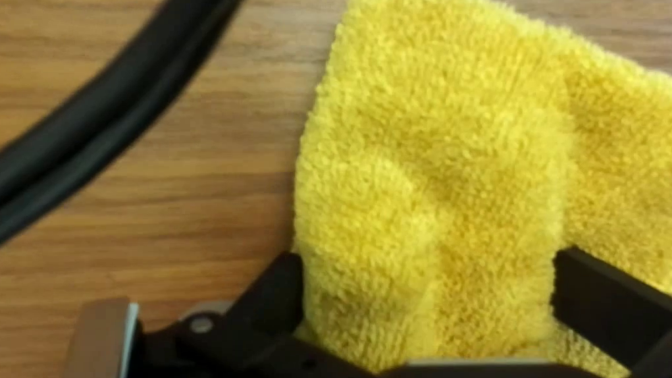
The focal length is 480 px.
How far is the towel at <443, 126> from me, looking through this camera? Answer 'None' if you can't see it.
About 14.3 centimetres from the camera.
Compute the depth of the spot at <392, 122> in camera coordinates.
Close to 14.3 centimetres.
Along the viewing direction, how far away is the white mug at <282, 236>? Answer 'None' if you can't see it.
None
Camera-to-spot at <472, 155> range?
Estimated at 14.3 centimetres.
